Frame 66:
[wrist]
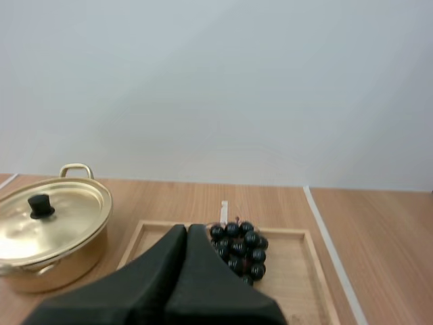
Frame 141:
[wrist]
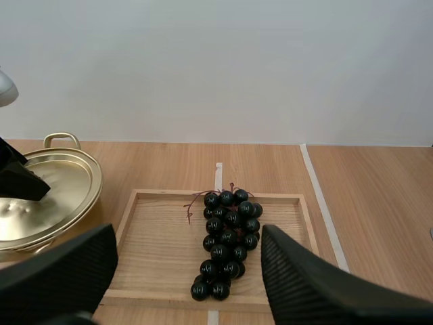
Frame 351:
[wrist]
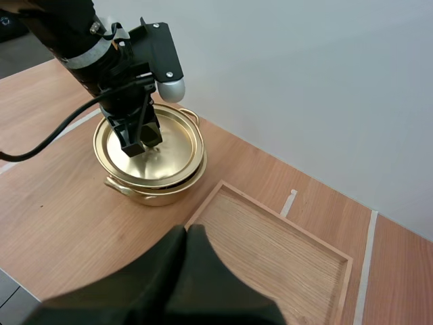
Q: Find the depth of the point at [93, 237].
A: 0.396 meters.
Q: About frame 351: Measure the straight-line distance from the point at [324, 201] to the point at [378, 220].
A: 0.114 meters.
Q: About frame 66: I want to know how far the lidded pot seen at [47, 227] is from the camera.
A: 0.318 meters.
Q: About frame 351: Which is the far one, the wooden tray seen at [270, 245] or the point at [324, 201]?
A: The point at [324, 201].
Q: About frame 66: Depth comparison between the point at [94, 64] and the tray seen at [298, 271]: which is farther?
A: The point at [94, 64].
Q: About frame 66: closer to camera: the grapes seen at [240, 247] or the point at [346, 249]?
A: The grapes seen at [240, 247].
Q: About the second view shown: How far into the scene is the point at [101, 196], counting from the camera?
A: 0.420 meters.
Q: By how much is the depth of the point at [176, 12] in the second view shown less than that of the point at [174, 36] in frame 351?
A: 0.155 meters.
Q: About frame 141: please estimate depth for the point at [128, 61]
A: 0.417 meters.
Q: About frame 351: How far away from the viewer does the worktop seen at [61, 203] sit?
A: 0.419 meters.
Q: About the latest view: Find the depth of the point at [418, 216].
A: 0.491 meters.
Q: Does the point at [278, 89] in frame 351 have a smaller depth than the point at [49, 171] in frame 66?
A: Yep.
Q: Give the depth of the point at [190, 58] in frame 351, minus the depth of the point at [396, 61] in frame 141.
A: 0.134 meters.
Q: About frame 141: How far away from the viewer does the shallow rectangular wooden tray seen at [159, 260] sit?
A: 0.331 meters.
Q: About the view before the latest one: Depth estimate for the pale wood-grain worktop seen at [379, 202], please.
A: 0.408 meters.
